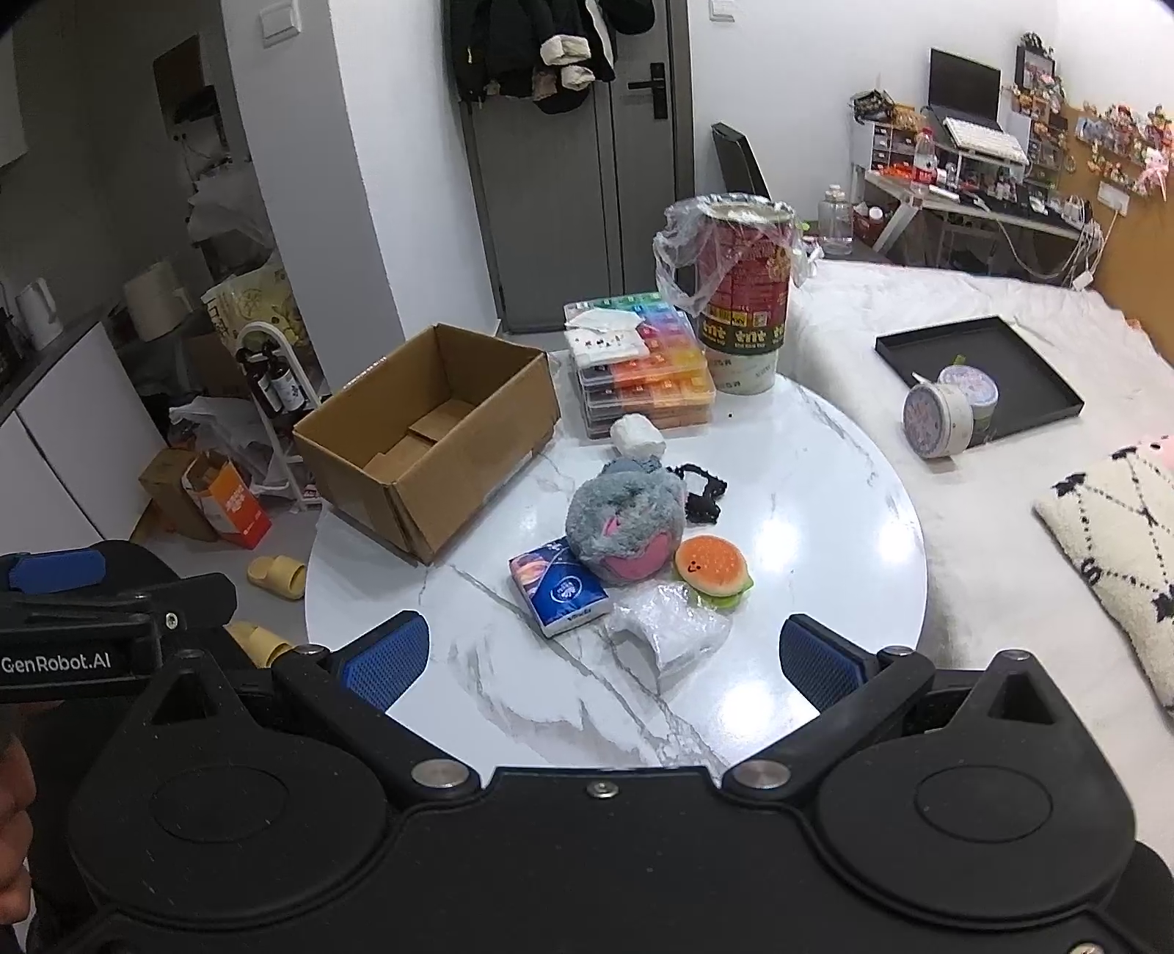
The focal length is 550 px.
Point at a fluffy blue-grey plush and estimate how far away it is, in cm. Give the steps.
Position in the image: (646, 505)
Endpoints: (566, 523), (684, 523)
Size in pixels = 684 - 566 = 118 px
Real size ≈ 8.7 cm
Depth = focal length · real size / size in pixels = 550 · 8.7 / 118 = 40.6 cm
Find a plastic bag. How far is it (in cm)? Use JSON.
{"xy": [682, 630], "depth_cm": 35.1}
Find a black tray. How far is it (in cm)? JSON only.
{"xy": [1033, 395], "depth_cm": 92.1}
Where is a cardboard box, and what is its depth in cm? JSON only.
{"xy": [409, 475], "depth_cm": 39.0}
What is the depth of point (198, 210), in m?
1.025
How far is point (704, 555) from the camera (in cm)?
39.7
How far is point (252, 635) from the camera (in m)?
1.102
